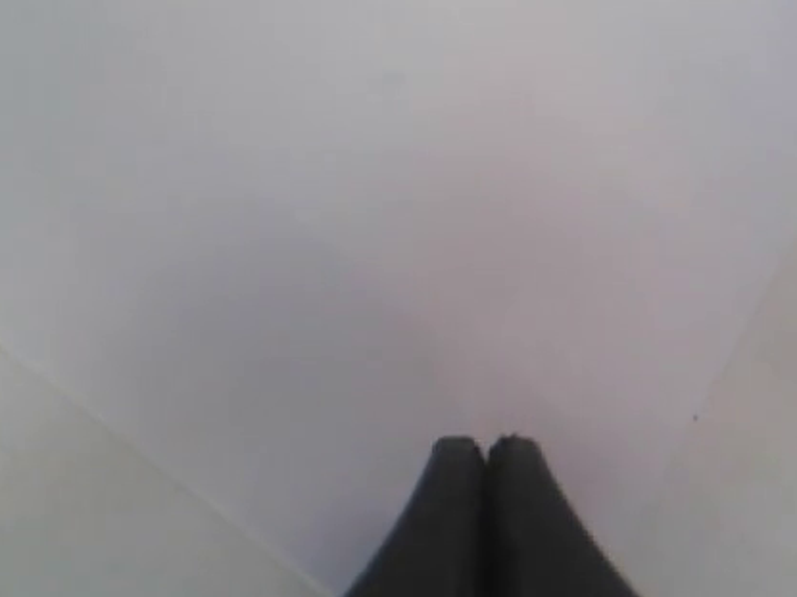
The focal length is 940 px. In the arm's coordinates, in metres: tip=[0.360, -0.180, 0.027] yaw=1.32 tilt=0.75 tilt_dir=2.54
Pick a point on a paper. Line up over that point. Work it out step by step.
Paper: pixel (436, 127)
Going straight down, the gripper lands at: (462, 513)
Gap right in the picture ≈ -0.004 m
Gap up in the picture ≈ 0.057 m
Picture right, in the arm's axes = (cos(yaw), sin(yaw)) = (cos(1.32), sin(1.32)) = (0.248, 0.969)
Picture up, in the arm's axes = (-sin(yaw), cos(yaw)) = (-0.969, 0.248)
Move = gap right × picture right + gap up × picture up = -0.004 × (0.248, 0.969) + 0.057 × (-0.969, 0.248) = (-0.056, 0.010) m
New position = tip + move = (0.360, -0.180) + (-0.056, 0.010) = (0.304, -0.170) m
Length of the move = √((-0.056)² + 0.010²) = 0.057 m
Lined up already (within 0.02 m)? 0.057 ≥ 0.02, so no
